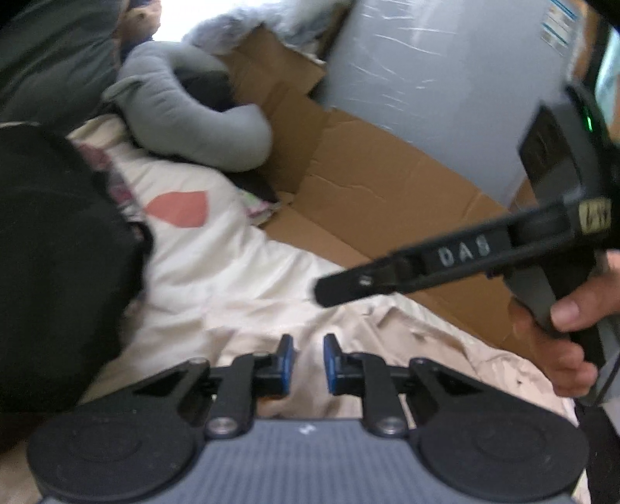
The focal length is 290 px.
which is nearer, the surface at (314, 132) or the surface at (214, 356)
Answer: the surface at (214, 356)
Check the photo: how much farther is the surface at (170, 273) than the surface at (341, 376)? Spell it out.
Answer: sixteen centimetres
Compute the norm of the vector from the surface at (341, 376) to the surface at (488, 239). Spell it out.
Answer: eight centimetres
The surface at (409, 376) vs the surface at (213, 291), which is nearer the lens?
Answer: the surface at (409, 376)
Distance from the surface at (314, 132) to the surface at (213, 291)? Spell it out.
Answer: thirty-eight centimetres
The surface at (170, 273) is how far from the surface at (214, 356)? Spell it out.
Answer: ten centimetres
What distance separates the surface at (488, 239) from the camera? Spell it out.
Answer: ten centimetres
